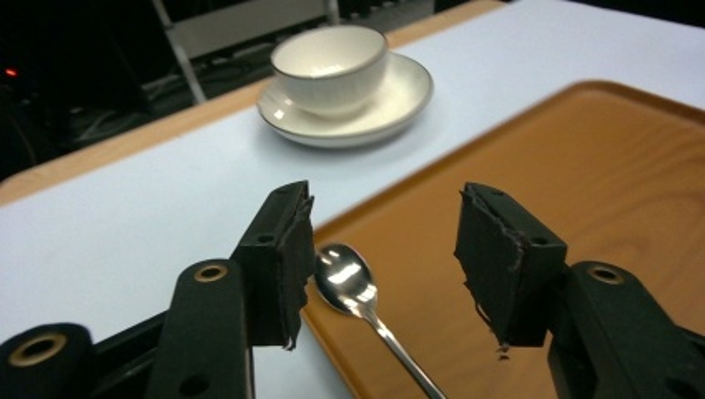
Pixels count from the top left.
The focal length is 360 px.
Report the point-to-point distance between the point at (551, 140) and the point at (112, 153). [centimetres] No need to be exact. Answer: 48
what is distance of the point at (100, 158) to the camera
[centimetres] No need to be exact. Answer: 43
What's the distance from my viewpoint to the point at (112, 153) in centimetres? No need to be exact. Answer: 43
